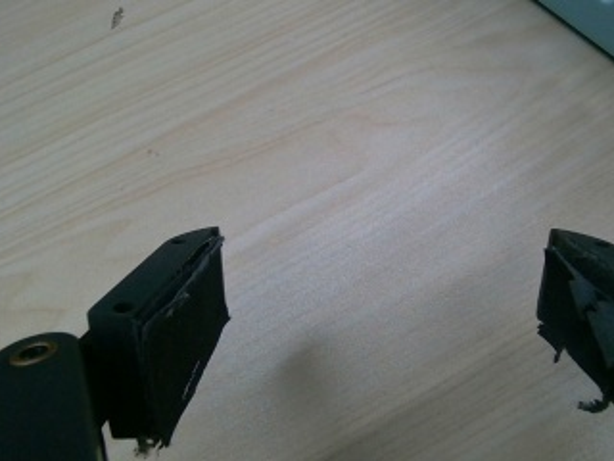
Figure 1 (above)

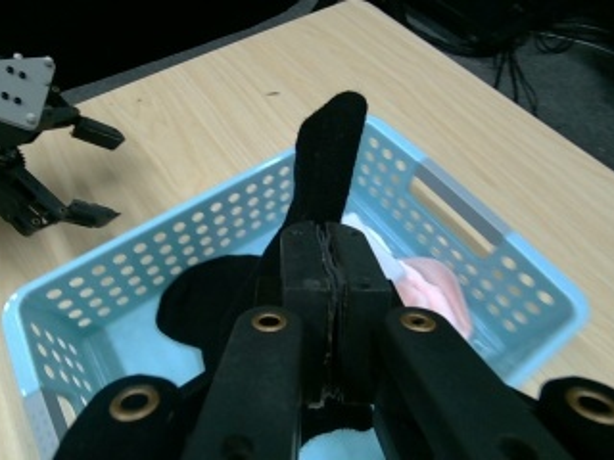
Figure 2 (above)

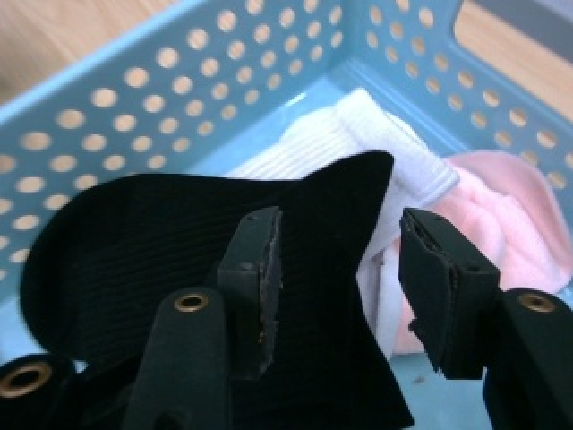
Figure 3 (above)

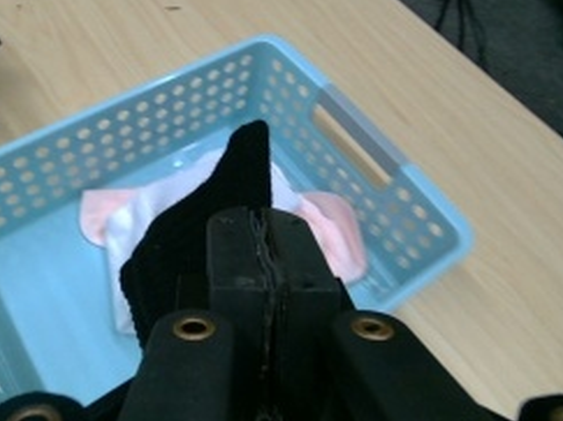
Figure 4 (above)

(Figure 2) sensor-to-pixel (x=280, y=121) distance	44.8 centimeters
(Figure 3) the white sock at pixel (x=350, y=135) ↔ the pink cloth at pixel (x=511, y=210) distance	8.0 centimeters
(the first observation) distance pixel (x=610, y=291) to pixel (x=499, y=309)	4.9 centimeters
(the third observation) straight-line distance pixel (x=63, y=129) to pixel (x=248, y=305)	12.4 centimeters
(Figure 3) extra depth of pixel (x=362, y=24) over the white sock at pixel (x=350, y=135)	2.8 centimeters
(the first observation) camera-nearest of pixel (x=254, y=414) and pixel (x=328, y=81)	Pixel (x=254, y=414)
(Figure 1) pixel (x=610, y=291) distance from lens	6.8 centimeters
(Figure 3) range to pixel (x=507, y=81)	16.1 centimeters
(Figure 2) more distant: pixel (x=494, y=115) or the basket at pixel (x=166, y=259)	Pixel (x=494, y=115)
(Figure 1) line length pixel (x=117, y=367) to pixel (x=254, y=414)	6.1 centimeters
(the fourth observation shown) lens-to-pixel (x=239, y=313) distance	8.1 centimeters
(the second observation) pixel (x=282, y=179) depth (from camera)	32.5 centimeters
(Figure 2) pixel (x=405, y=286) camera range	32.8 centimeters
